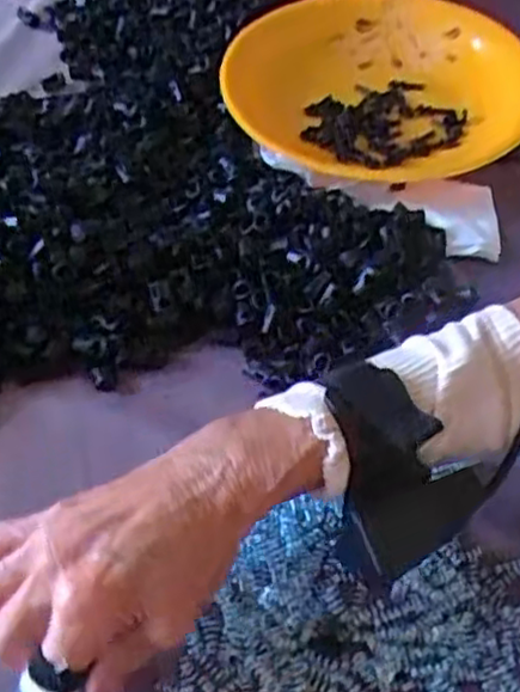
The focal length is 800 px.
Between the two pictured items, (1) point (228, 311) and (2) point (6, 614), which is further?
(1) point (228, 311)

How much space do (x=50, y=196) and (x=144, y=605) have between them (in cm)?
29.8

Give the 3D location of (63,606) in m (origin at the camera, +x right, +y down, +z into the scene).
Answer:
(-0.072, 0.096, 0.296)

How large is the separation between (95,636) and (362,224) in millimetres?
335

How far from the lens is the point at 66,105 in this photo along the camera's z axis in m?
0.636

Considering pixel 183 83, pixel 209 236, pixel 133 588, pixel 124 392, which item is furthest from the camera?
pixel 183 83

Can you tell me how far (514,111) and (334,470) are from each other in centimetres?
41.2

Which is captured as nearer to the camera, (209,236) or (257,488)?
(257,488)

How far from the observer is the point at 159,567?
0.309 meters

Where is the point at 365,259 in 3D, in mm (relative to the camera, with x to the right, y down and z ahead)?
(68, -54, 516)

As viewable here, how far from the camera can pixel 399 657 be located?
13.90 inches

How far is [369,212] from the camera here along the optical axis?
556 mm

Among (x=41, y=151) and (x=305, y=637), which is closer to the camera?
(x=305, y=637)

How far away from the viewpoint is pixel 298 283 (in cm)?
50.4

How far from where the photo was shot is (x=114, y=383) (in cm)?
48.0

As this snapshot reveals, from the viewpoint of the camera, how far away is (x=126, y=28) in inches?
28.61

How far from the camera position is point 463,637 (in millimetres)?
358

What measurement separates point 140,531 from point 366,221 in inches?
12.00

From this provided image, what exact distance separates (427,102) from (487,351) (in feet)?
1.223

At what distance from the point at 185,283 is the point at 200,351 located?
44 millimetres

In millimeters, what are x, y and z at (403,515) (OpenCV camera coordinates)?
(63, 75, 347)

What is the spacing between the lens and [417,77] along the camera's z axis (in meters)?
0.704

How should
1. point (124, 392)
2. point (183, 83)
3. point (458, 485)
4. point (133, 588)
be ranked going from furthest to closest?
point (183, 83) → point (124, 392) → point (458, 485) → point (133, 588)
